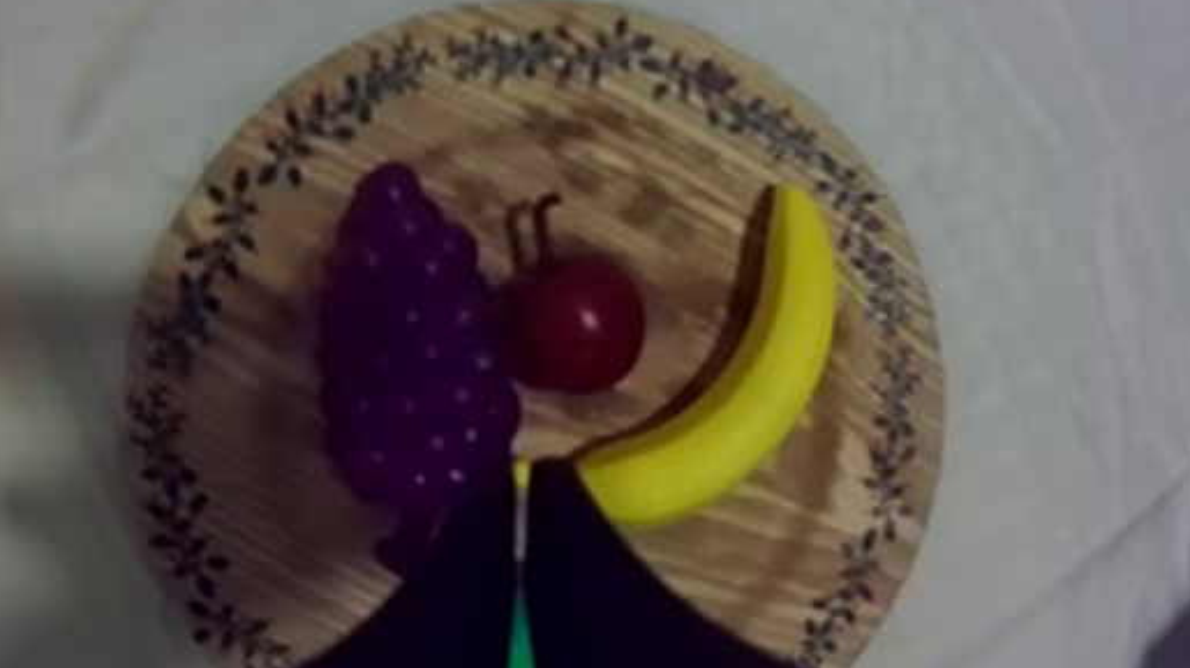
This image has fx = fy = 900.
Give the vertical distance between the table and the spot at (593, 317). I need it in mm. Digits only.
47
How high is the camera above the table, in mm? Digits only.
338
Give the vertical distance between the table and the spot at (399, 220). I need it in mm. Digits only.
42
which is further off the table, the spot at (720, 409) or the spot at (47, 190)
spot at (720, 409)
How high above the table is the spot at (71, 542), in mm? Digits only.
0
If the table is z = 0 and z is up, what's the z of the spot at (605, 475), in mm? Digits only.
27
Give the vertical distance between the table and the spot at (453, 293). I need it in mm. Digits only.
46
